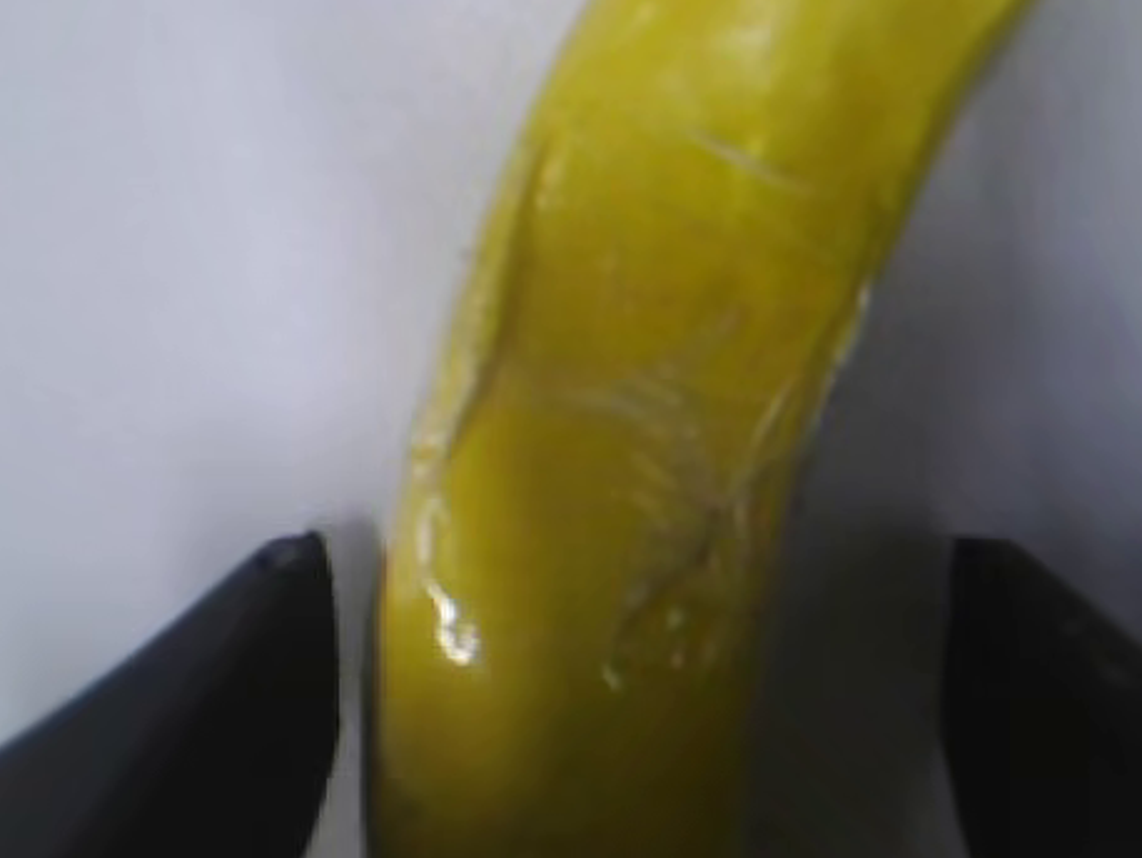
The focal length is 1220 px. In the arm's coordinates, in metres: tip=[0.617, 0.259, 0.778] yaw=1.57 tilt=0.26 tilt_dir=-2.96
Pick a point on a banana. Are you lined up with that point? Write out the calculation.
Banana: pixel (686, 390)
Where the gripper would land: (640, 635)
Gap right in the picture ≈ 0.004 m
Gap up in the picture ≈ 0.029 m
Picture right, in the arm's axes = (cos(yaw), sin(yaw)) = (cos(1.57), sin(1.57)) = (0.001, 1.000)
Picture up, in the arm's axes = (-sin(yaw), cos(yaw)) = (-1.000, 0.001)
Move = gap right · picture right + gap up · picture up = 0.004 · (0.001, 1.000) + 0.029 · (-1.000, 0.001) = (-0.029, 0.004) m
Target = tip + move = (0.617, 0.259) + (-0.029, 0.004) = (0.588, 0.263) m
Distance to move = √((-0.029)² + 0.004²) = 0.029 m
Lined up (within 0.02 m)? 0.029 ≥ 0.02, so no
